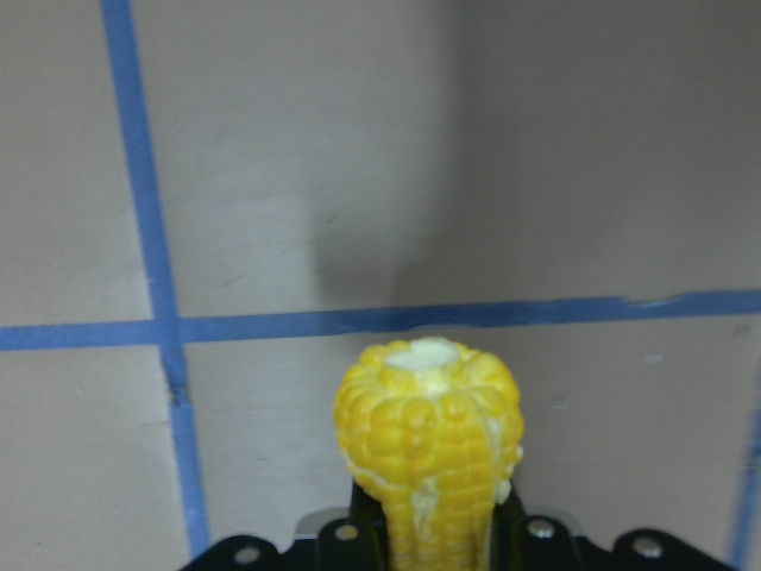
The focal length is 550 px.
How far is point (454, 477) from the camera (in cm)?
11.6
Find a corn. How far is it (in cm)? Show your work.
Location: (426, 415)
Endpoints: (344, 454), (521, 454)
Size in the image = 521 − 344 = 177 px
Actual size ≈ 4.1 cm
Depth = focal length × actual size ÷ size in the image = 550 × 4.1 ÷ 177 = 12.7 cm
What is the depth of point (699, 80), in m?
0.19
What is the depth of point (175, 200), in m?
0.20
